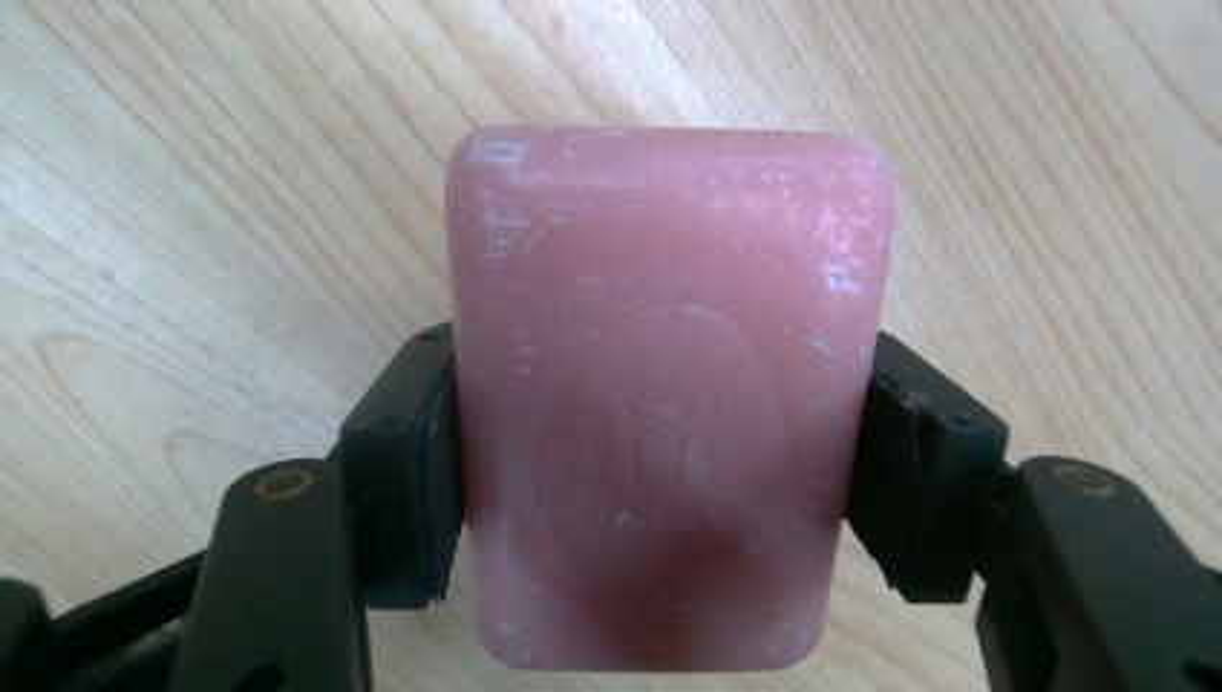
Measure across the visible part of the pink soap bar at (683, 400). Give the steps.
Physical size ≈ 4.5 cm
Edge pixels: (459, 397), (859, 403)
Size in the image = √((859 - 459)² + (403 - 397)²) = 400 px
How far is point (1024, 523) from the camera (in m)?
0.064
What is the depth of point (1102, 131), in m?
0.131
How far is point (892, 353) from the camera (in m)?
0.083
